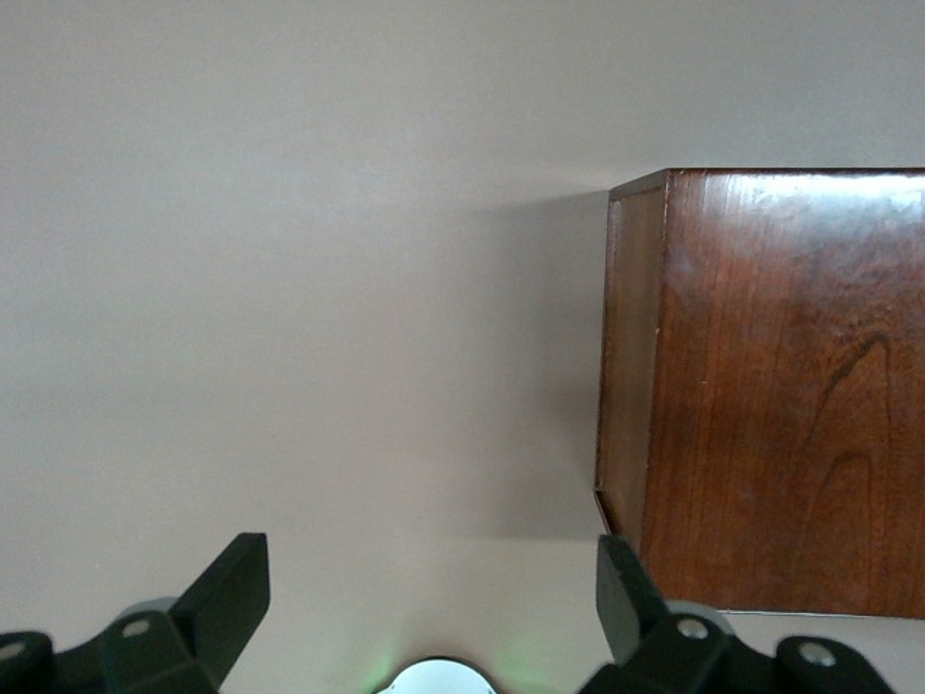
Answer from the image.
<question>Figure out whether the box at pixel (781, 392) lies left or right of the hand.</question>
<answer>right</answer>
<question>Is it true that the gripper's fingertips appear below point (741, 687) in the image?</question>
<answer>no</answer>
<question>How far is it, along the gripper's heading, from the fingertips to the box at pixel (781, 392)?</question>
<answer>0.247 m</answer>
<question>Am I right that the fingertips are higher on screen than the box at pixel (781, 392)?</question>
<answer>no</answer>
